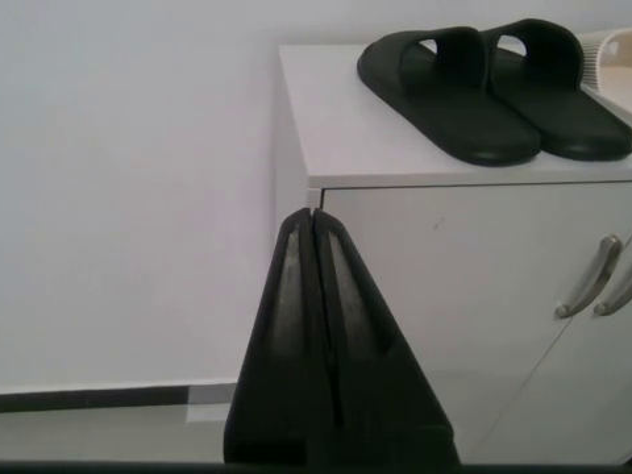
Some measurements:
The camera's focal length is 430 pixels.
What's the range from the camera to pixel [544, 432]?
53.7 centimeters
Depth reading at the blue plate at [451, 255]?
No blue plate in view, so I can't say.
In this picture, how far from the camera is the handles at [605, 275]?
33.2 centimeters
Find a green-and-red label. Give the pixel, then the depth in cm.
I don't see the green-and-red label anywhere in the frame.
